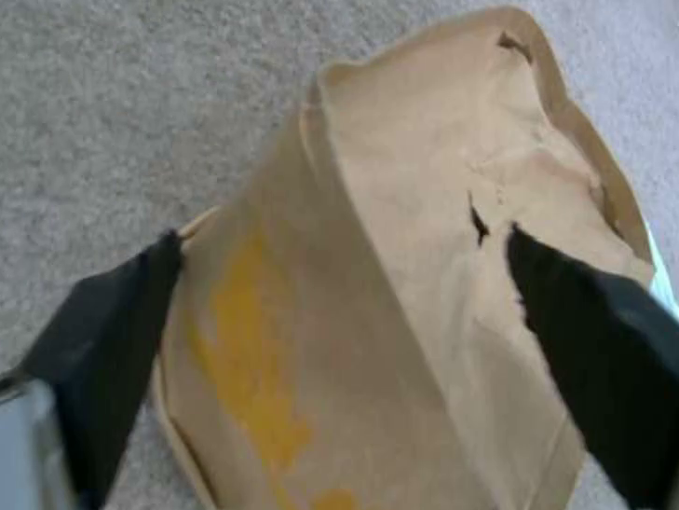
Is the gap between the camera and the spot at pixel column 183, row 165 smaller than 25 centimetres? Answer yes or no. yes
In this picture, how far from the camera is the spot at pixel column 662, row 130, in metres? 0.464 metres
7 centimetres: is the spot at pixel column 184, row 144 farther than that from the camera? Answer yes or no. yes
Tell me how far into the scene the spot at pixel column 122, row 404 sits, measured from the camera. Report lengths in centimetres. 8.9 centimetres
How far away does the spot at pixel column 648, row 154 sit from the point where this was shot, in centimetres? 41.8 centimetres
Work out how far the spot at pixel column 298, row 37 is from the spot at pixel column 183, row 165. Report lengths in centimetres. 8.2 centimetres
